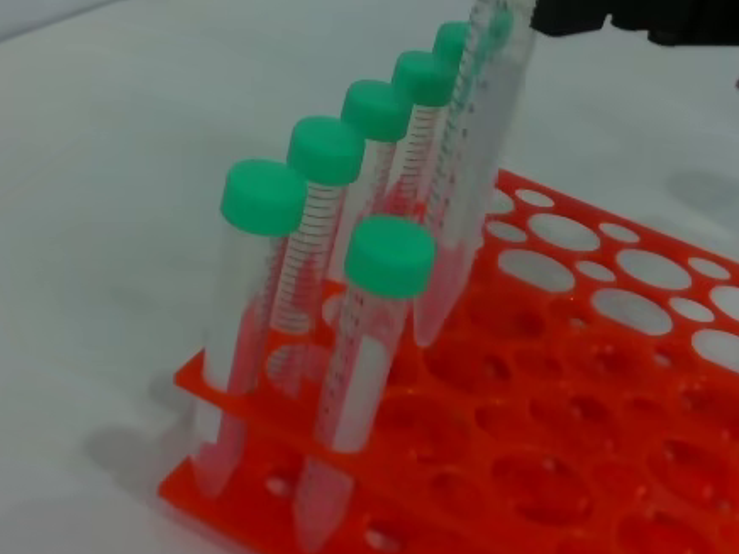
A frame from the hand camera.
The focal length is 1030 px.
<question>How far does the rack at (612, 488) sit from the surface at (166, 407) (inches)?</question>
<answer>5.8</answer>
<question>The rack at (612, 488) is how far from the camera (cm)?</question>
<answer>29.8</answer>
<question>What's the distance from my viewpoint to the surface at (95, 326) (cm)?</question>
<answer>37.3</answer>
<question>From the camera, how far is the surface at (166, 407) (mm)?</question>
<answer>347</answer>
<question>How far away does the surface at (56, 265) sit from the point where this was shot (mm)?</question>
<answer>396</answer>
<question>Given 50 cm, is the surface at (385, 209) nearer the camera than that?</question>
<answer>Yes</answer>
